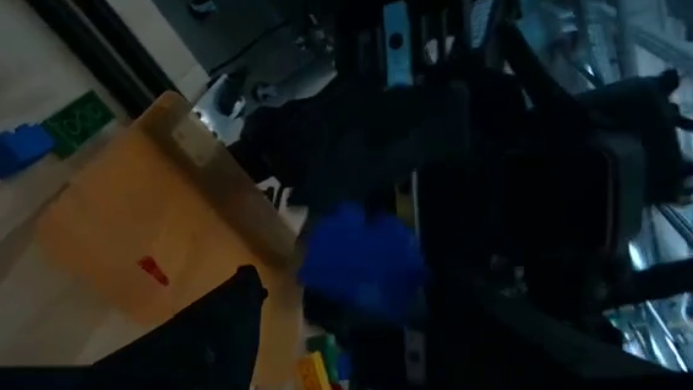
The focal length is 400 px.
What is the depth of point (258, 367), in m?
0.387
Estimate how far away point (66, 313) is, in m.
0.294
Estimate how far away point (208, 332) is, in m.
0.066
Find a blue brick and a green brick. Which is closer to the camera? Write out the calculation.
Blue brick: at (23, 145), depth ~ 28.0 cm
Green brick: at (72, 125), depth ~ 33.2 cm
Comparison: 28.0 < 33.2
Closer to the camera: blue brick
